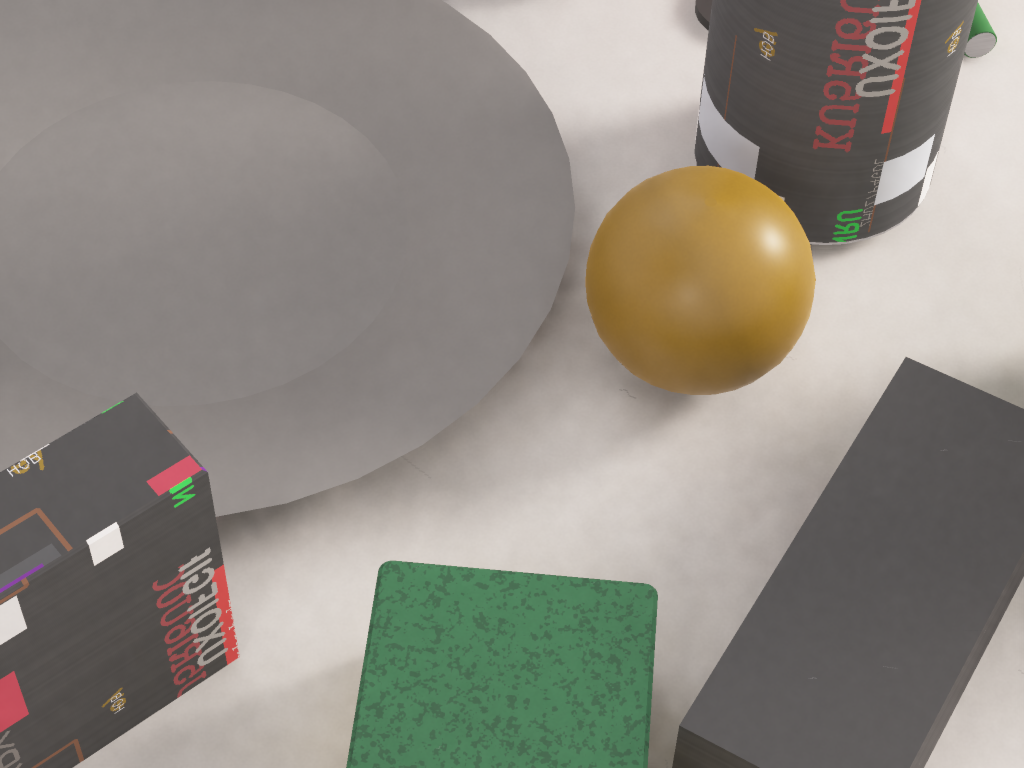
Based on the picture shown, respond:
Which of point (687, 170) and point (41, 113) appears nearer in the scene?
point (687, 170)

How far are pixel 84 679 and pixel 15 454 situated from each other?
7.8 centimetres

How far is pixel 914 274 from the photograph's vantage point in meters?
0.545

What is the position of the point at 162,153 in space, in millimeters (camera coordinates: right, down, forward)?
(-97, -64, 562)

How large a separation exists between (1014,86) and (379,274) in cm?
19.8

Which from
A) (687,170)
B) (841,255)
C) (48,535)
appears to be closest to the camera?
(48,535)

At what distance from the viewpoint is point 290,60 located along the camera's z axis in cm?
58.1

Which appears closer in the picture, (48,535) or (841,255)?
(48,535)

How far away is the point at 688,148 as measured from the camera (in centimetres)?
57.2

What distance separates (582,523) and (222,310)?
11.2 centimetres

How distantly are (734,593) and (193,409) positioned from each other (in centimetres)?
14.1

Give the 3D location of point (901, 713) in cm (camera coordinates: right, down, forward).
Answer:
(7.9, 6.7, 41.4)

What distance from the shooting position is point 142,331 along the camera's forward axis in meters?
0.523

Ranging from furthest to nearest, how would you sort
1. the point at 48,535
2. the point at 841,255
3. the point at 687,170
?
the point at 841,255 → the point at 687,170 → the point at 48,535

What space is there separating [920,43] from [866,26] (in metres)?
0.017

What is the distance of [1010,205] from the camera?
56.1 cm

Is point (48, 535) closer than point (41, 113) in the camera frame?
Yes

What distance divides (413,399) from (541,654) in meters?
0.092

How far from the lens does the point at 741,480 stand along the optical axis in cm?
50.2

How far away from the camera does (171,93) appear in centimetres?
57.7

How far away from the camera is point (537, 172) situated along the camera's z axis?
0.544 meters

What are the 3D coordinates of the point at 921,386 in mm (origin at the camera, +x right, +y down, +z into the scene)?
(94, 1, 466)

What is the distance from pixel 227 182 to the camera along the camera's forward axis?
55.6 cm
